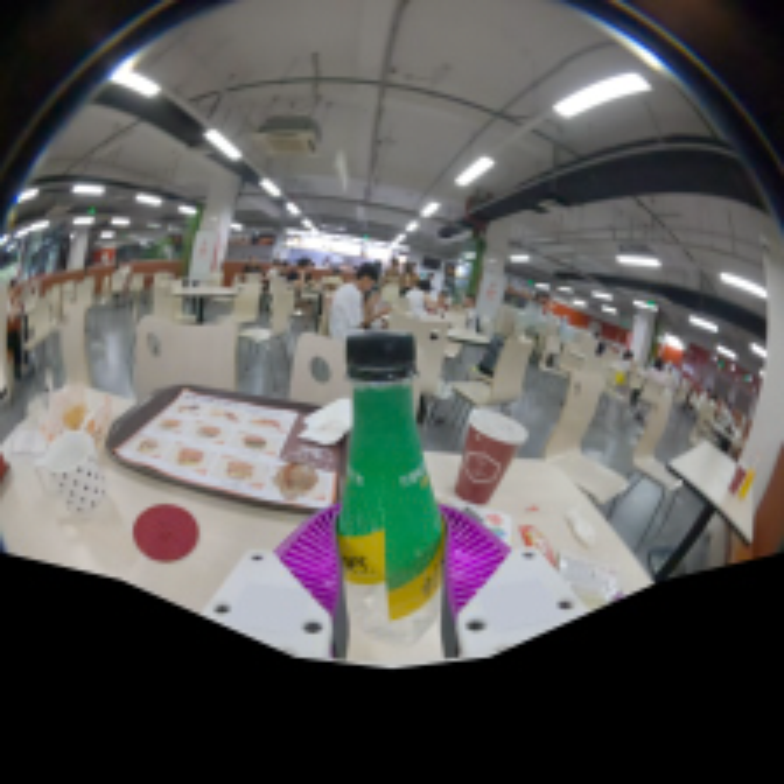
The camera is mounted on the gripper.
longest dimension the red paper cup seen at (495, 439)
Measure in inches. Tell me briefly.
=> I'd put the red paper cup seen at (495, 439) at 5.1 inches.
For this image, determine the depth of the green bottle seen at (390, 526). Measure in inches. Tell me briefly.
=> Approximately 4.0 inches.
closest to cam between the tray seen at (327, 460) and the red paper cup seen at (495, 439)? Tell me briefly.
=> The red paper cup is closer.
